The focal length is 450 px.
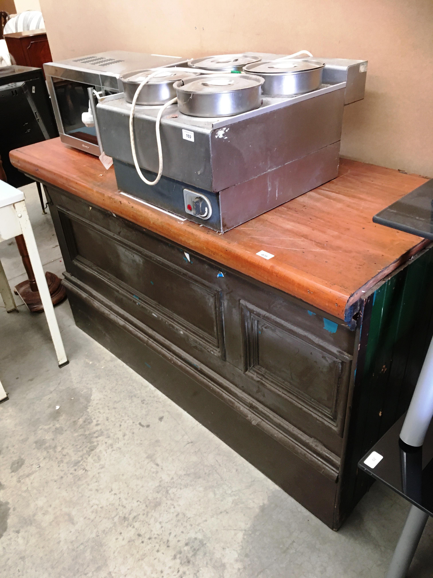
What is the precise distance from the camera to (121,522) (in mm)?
1351

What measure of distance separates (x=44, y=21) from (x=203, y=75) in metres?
1.74

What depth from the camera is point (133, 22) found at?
1935mm

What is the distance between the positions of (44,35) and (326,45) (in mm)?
3272

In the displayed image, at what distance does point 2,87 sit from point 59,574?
8.10 feet

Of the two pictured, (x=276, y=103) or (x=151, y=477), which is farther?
(x=151, y=477)

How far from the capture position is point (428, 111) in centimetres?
123

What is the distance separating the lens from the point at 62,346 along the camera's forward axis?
191cm

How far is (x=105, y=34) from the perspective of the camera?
6.88 feet

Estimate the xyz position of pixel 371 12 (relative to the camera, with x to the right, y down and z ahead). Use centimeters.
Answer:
(43, -75, 124)

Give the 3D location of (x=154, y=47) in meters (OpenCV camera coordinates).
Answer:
(-0.26, -1.02, 1.91)

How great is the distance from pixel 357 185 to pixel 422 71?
33 centimetres

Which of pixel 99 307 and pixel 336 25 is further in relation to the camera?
pixel 99 307

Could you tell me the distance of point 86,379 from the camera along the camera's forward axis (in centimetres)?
188

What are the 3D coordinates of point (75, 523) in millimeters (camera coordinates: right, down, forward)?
(-424, 703, 1355)

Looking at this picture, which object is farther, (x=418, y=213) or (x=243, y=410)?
(x=243, y=410)

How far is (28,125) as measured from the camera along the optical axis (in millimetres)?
2746

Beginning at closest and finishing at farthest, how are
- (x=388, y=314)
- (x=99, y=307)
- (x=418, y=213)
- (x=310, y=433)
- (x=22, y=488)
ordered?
(x=418, y=213), (x=388, y=314), (x=310, y=433), (x=22, y=488), (x=99, y=307)

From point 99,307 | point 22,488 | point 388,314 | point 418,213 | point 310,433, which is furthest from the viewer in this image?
point 99,307

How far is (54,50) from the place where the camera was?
2.42 metres

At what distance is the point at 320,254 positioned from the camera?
3.23 ft

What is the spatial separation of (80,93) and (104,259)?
591mm

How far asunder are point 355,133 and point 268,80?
437 millimetres
